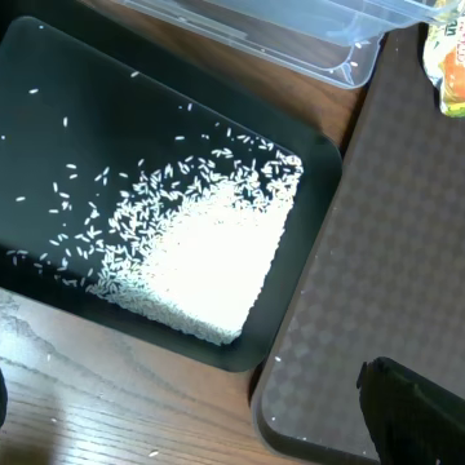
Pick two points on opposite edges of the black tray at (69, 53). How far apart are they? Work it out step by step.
Real span: about 20.3 cm
Edges: (64, 309), (168, 53)
Span in the image = sqrt((168 - 64)^2 + (309 - 53)^2) = 276 px
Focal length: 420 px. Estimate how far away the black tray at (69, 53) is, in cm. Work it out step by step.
Depth = focal length * real span / span in the image = 420 * 20.3 / 276 = 30.9 cm
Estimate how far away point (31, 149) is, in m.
0.30
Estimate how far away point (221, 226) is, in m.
0.34
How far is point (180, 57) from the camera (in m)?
0.31
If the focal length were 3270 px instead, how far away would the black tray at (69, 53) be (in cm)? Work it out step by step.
Depth = focal length * real span / span in the image = 3270 * 20.3 / 276 = 240.5 cm
